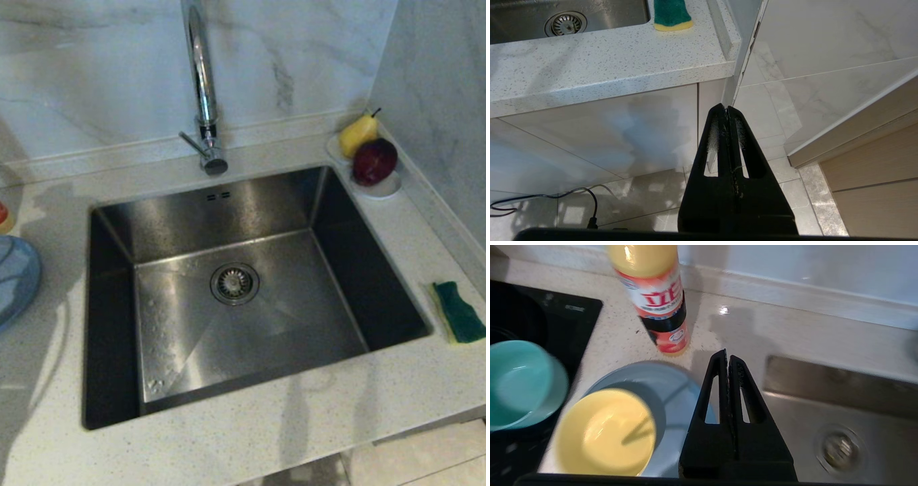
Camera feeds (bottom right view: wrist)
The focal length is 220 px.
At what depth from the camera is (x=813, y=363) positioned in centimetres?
36.4

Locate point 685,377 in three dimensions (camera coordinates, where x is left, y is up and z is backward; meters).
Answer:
(0.029, -0.014, -0.325)

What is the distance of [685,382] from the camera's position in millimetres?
324

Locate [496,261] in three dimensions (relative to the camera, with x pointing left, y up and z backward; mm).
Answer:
(370, 187, -382)

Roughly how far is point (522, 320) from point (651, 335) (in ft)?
0.789

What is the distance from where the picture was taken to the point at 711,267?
365mm

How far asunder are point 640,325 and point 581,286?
13.4 cm

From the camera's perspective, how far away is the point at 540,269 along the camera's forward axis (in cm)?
38.5

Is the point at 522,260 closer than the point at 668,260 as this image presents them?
No

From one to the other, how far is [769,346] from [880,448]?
16.30 inches

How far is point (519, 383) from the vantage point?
304 mm

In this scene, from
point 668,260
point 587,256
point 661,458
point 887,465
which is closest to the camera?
point 668,260

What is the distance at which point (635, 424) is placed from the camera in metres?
0.302

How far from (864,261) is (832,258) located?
43 millimetres

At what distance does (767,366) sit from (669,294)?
210 mm

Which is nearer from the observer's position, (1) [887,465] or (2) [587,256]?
(2) [587,256]

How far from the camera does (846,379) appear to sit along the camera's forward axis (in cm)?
39.4

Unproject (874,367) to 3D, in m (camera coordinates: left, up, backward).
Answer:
(-0.282, 0.000, -0.357)

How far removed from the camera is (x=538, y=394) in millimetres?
306

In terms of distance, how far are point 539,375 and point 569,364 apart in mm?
41

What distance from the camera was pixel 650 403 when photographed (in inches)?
12.34

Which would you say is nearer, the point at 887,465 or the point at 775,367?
the point at 775,367

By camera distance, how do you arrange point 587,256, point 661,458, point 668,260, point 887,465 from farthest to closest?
point 887,465 > point 587,256 > point 661,458 > point 668,260
